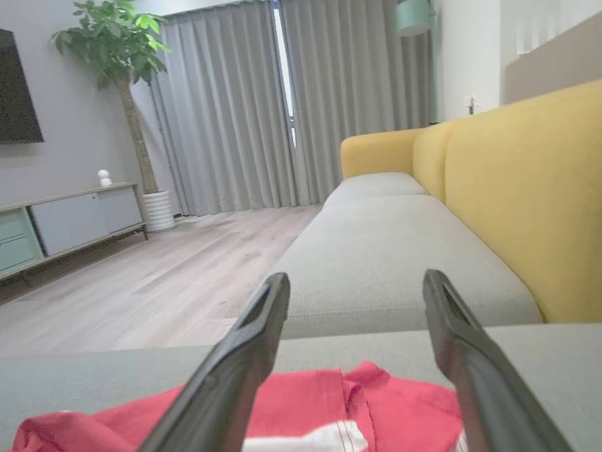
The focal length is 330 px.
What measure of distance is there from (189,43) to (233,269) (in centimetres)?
280.5

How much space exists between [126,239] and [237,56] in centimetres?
207.6

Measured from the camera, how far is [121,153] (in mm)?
3417

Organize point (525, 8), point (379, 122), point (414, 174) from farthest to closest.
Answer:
point (379, 122), point (414, 174), point (525, 8)

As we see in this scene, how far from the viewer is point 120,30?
2.865 metres

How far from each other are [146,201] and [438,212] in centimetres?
278.5

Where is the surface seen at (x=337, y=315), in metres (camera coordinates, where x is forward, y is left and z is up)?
(0.573, -0.063, -0.156)

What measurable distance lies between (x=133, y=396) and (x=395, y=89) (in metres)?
3.523

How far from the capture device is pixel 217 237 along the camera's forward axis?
276.7 cm

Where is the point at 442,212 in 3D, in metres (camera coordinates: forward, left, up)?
(1.106, -0.486, 0.050)

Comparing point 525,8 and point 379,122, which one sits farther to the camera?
point 379,122

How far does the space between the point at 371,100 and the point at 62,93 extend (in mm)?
2585

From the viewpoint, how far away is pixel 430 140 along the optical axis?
1.721 metres

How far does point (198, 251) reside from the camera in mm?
2457

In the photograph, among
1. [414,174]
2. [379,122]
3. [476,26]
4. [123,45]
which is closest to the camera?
[476,26]

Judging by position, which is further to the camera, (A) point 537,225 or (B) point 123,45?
(B) point 123,45

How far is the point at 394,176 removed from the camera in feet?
7.334

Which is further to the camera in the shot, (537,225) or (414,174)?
(414,174)

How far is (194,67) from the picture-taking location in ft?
12.232

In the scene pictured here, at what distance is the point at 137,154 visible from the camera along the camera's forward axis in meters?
3.292

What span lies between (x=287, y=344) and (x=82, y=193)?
254.2cm

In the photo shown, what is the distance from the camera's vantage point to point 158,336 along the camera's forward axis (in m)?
1.300

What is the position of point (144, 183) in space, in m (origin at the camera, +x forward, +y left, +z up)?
(3.348, 1.421, 0.379)
